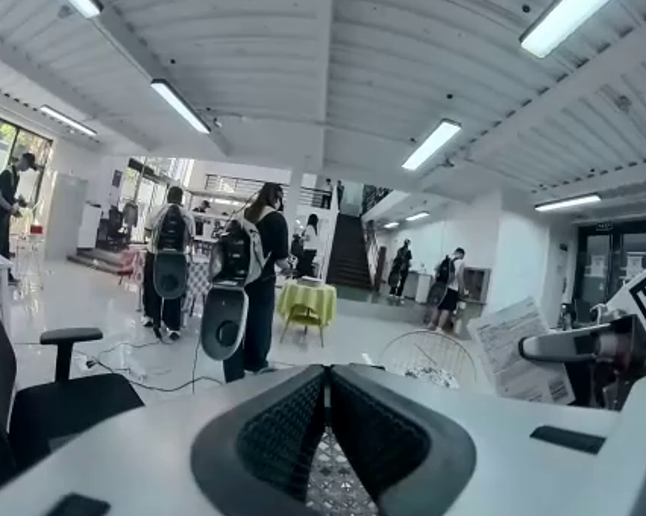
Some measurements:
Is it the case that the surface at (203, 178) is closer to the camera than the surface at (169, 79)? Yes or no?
No
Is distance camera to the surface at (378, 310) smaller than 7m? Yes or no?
Yes
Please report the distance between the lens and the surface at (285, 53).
About 1.68m.
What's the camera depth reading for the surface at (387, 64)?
It's roughly 1.62m from the lens.
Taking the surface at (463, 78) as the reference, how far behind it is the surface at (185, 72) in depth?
Estimated 0.41m.
